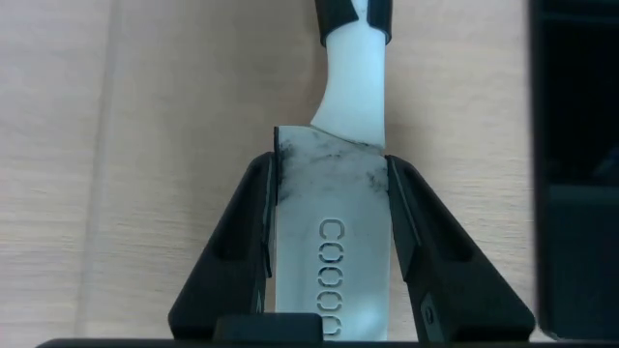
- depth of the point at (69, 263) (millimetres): 159
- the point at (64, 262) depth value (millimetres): 159
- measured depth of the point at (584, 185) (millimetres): 169
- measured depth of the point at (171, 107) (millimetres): 174
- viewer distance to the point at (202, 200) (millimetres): 167
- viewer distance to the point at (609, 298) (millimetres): 165
